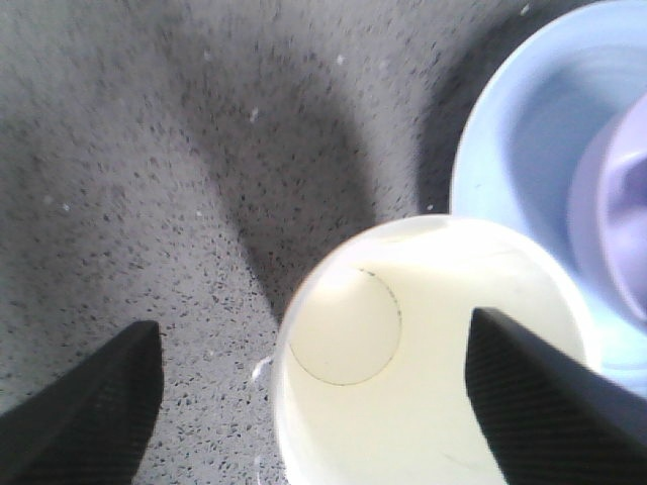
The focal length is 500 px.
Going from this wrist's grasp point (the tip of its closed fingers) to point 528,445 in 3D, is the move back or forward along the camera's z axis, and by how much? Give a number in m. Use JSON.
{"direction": "back", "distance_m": 0.027}

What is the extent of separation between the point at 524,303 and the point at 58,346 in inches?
8.03

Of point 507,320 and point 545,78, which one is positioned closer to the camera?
point 507,320

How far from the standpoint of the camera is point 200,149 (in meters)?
0.252

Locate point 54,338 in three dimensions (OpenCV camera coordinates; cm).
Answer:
(-12.1, 5.6, 23.6)

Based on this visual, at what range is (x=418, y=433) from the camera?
0.185 metres

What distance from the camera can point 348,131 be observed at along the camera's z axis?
26.2 centimetres

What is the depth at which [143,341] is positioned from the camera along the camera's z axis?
0.106 m

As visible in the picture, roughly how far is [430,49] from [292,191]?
108mm

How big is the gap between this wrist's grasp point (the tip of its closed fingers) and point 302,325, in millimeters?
127

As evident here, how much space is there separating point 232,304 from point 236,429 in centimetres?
5.9

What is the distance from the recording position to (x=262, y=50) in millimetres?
260

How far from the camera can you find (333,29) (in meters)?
0.265

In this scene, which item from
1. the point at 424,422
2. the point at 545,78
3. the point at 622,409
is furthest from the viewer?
the point at 545,78

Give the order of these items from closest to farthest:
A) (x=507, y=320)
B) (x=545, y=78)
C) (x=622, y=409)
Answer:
(x=622, y=409), (x=507, y=320), (x=545, y=78)

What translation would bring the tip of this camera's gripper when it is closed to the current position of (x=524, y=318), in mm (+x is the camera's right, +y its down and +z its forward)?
(63, 0, 31)

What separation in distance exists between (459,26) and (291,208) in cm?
13.6

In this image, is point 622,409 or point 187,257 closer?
point 622,409

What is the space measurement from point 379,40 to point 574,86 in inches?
4.20

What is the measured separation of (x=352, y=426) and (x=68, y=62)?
21.5 cm

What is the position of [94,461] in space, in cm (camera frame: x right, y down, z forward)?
(-3.7, 4.1, 8.6)

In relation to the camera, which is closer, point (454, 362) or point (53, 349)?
point (454, 362)

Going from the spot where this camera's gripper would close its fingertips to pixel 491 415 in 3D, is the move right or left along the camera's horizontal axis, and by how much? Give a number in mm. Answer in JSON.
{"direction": "right", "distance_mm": 38}

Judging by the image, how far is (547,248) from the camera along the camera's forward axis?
26.1 centimetres

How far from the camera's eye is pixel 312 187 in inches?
10.14

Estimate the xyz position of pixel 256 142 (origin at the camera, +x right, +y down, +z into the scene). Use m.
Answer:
(-0.029, -0.039, 0.256)

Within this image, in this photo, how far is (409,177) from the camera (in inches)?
10.38
